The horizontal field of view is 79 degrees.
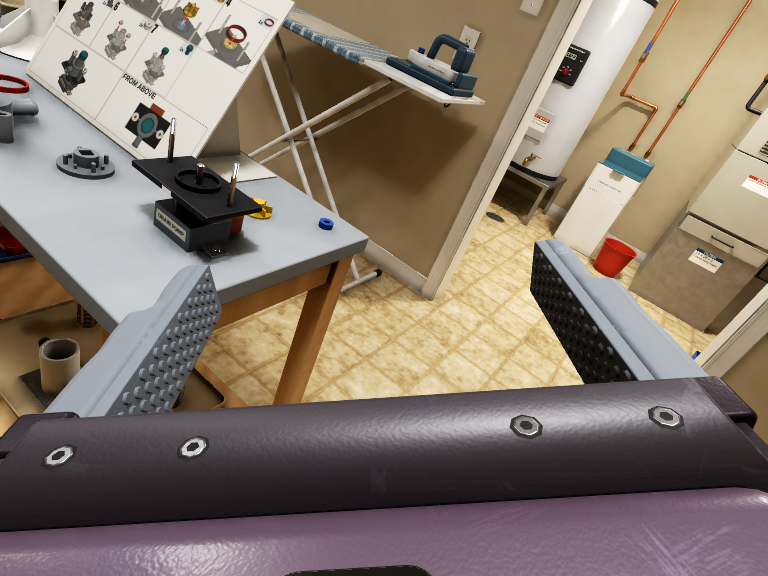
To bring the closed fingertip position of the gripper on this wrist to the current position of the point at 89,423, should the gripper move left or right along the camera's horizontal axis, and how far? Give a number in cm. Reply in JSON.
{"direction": "left", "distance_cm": 4.5}

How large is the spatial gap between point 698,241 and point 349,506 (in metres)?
3.369

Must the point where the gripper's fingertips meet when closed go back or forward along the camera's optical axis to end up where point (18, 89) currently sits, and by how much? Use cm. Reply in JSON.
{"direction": "forward", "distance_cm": 56.0}

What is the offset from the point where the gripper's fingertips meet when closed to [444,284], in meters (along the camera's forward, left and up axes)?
(1.985, -0.284, 0.012)

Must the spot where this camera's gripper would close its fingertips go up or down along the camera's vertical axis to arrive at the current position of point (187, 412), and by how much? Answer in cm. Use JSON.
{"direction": "down", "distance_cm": 2.4}

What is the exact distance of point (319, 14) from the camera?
2035 millimetres

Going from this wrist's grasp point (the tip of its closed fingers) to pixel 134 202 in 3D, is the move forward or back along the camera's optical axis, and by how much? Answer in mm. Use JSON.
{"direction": "forward", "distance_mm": 429}

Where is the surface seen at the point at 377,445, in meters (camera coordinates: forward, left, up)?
(0.069, 0.001, -0.023)

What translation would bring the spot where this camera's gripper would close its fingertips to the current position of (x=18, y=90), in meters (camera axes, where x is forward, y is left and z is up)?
(0.561, 0.566, 0.304)

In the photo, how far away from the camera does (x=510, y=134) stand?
5.647ft

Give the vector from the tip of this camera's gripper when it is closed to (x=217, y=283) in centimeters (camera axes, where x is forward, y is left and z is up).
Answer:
(35.6, 18.2, 0.1)

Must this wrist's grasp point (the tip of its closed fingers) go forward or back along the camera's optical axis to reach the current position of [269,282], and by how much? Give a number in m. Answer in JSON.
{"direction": "forward", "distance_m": 0.420}

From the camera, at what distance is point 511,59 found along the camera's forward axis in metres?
1.656

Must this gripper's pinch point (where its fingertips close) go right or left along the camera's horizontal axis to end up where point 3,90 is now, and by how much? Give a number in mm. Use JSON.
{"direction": "left", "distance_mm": 579}

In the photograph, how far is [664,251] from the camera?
9.623 feet

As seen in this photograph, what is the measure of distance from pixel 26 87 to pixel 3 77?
0.162ft

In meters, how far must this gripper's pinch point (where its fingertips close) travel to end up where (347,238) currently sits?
0.553

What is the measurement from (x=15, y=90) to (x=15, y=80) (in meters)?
0.050

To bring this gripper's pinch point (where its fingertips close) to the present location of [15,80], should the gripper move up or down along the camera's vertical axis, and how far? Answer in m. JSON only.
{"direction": "up", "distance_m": 0.333}

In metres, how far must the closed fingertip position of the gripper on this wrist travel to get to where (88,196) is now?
0.552
